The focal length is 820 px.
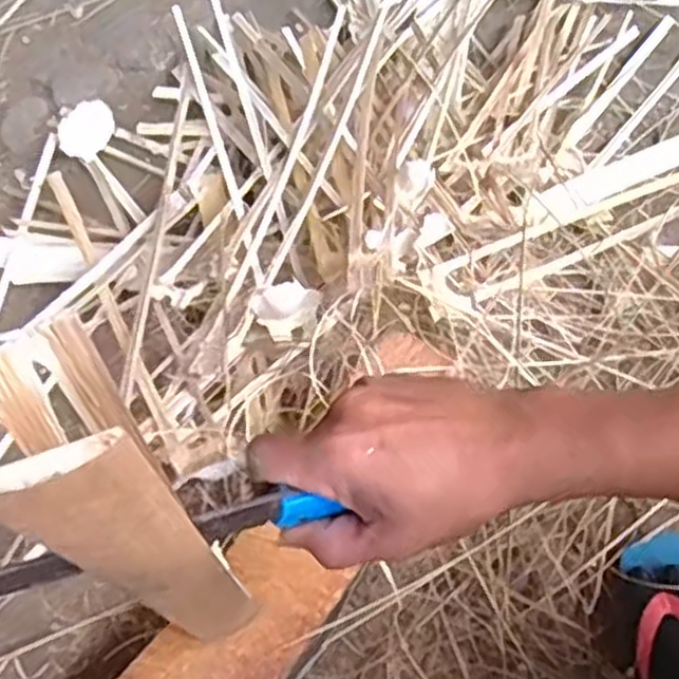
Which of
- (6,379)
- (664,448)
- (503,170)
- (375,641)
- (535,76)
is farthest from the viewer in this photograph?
(535,76)

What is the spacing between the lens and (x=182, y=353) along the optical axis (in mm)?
827

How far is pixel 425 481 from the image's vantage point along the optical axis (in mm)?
355

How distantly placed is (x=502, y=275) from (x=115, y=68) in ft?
2.355

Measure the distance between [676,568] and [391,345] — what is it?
319 millimetres

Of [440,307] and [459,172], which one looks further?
[459,172]

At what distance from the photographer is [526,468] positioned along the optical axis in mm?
353

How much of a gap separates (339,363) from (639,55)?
74.8cm

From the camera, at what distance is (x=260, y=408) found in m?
0.846

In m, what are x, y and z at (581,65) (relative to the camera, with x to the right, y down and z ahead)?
(0.349, -0.395, 1.141)

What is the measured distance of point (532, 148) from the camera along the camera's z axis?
941 mm

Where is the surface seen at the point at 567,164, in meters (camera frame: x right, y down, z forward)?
(0.277, -0.213, 0.970)

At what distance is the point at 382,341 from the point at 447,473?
1.358 feet

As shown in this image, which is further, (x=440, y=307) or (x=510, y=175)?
(x=510, y=175)

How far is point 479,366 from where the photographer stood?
754mm

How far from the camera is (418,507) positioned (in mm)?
357

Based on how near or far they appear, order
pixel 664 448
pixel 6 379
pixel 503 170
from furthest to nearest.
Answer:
pixel 503 170 → pixel 664 448 → pixel 6 379

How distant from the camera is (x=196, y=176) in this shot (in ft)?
3.366

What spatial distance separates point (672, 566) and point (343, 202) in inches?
18.40

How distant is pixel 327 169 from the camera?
2.854ft

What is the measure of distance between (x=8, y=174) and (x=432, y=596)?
80.2 centimetres

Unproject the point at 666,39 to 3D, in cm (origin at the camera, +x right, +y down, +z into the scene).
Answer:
(50.4, -46.1, 120.5)

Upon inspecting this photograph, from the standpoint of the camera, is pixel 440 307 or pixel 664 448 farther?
pixel 440 307
